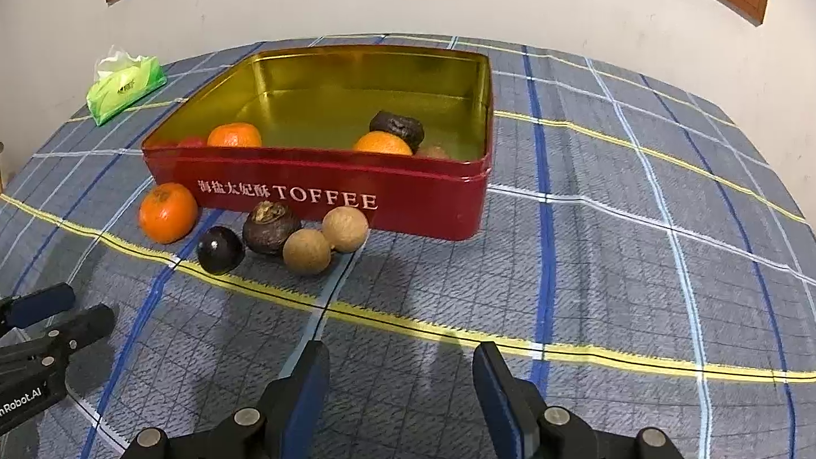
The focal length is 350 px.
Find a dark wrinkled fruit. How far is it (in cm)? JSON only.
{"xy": [272, 222], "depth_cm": 17.6}
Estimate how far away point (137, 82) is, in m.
0.372
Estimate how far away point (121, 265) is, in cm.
18.3
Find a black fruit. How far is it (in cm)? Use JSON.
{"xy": [407, 128], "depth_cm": 21.8}
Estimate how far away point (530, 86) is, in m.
0.329
